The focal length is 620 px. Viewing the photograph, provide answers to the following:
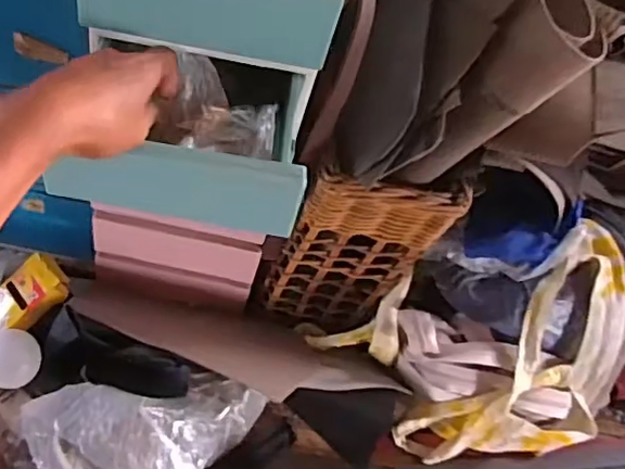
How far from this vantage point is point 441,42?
530mm

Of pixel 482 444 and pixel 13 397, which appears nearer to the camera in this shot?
pixel 13 397

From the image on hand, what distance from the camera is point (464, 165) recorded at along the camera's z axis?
58.7cm

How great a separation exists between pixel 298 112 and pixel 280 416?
1.211 ft

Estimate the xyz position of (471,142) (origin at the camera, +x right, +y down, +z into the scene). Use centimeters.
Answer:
(12.3, -7.8, 54.4)

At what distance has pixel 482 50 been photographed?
493 millimetres

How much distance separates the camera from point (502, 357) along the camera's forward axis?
685mm

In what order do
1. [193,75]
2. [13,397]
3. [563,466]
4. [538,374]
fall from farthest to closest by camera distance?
1. [563,466]
2. [538,374]
3. [13,397]
4. [193,75]

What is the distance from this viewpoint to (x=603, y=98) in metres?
0.554

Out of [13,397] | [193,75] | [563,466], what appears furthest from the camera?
[563,466]

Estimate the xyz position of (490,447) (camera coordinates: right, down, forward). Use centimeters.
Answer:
(17.3, 21.6, 72.4)

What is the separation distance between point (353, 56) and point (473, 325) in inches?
14.05

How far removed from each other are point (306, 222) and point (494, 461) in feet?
1.173

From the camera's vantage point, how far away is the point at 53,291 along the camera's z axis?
2.118ft

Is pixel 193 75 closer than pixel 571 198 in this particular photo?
Yes

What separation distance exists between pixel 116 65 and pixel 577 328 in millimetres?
562

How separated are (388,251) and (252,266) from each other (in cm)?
14.5

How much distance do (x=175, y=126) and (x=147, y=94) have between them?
0.282 ft

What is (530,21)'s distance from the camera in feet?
1.552

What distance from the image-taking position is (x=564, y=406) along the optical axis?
2.398 feet

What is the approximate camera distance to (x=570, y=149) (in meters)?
0.525

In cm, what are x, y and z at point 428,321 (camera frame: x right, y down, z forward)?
(10.3, 8.0, 65.0)
